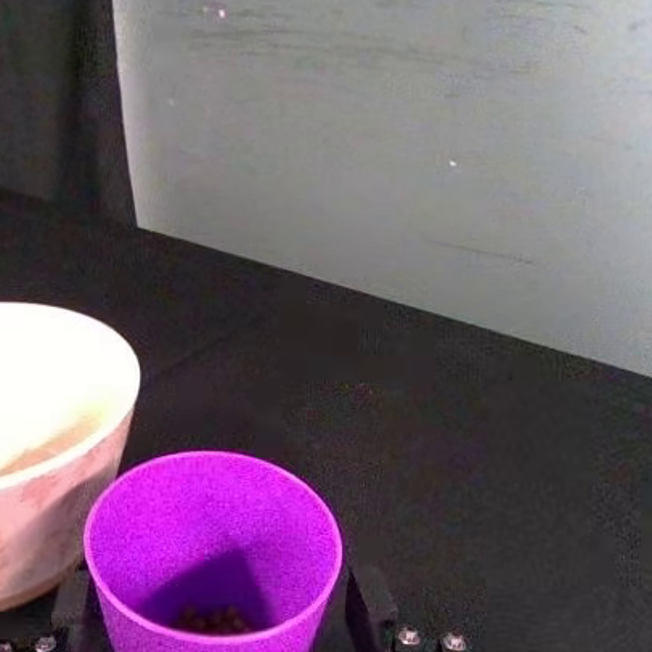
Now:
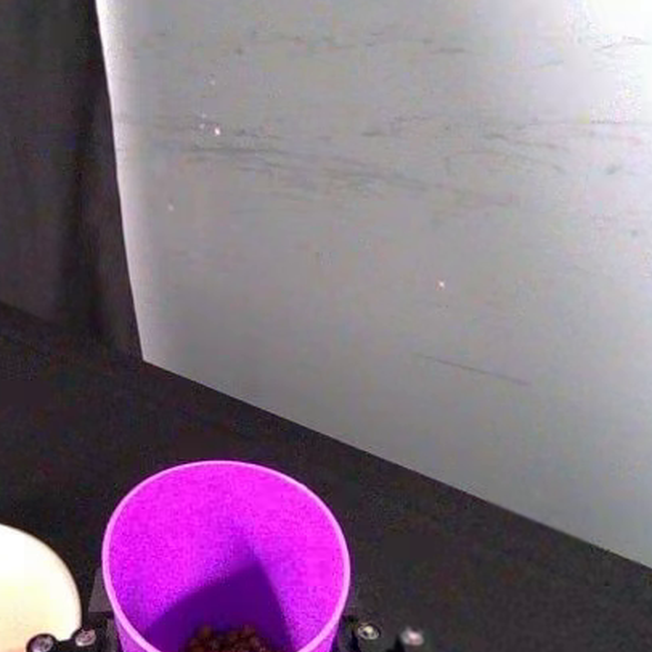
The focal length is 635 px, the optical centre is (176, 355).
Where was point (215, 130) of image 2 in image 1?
[220, 13]
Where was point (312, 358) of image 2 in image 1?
[316, 252]
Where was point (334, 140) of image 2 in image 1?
[346, 15]
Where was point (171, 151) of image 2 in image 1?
[173, 39]
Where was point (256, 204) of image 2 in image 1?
[262, 91]
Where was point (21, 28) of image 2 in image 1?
out of view
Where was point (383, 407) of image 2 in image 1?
[387, 298]
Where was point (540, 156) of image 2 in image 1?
[562, 17]
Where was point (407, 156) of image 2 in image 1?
[422, 27]
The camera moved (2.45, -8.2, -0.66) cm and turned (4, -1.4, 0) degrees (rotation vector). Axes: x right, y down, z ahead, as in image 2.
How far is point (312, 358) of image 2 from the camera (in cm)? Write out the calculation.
Same point in image 1: (316, 252)
Lens distortion: small
With the camera's turn undone = (316, 252) rotated by (-4, 1.4, 0) degrees = (331, 297)
Shift in y = 297 − 358 = -61 px
Pixels from centre = 297 − 355 = -58 px
Depth = (focal length × move down − pixels from centre × move ahead) ÷ shift = (635 × (-8.2) − (-58) × (-0.66)) ÷ (-61) = (-5207 − 38.28) ÷ (-61) = -5245.28 ÷ (-61) = 86.0 cm
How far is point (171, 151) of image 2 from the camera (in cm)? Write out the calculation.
Same point in image 1: (173, 39)
Lens distortion: small
With the camera's turn undone = (173, 39) rotated by (-4, 1.4, 0) degrees = (188, 92)
Shift in y = 92 − 151 = -59 px
Pixels from centre = 92 − 355 = -263 px
Depth = (focal length × move down − pixels from centre × move ahead) ÷ shift = (635 × (-8.2) − (-263) × (-0.66)) ÷ (-59) = (-5207 − 173.58) ÷ (-59) = -5380.58 ÷ (-59) = 91.2 cm
